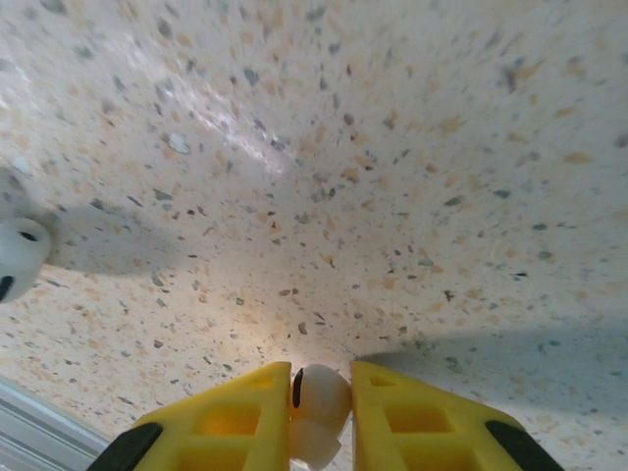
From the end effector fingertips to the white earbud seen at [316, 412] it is 0.8 centimeters.
